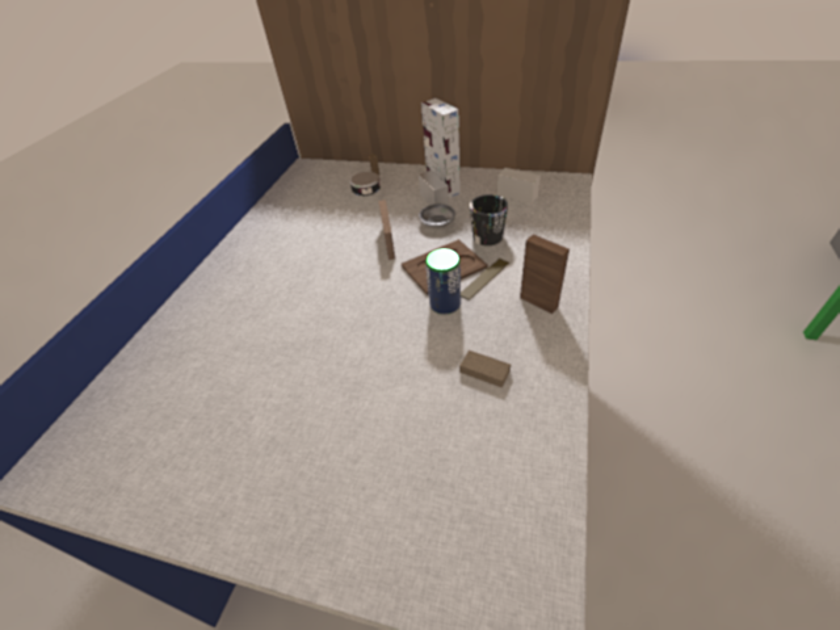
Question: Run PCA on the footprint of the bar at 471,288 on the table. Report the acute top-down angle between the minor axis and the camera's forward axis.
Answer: 48 degrees

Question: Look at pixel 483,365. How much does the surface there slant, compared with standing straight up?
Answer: 89 degrees

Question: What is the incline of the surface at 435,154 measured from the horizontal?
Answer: 90 degrees

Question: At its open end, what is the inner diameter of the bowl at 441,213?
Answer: 8.4 centimetres

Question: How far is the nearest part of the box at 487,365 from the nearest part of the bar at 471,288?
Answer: 15.1 centimetres

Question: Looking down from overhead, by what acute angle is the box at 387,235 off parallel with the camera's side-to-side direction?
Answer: 81 degrees

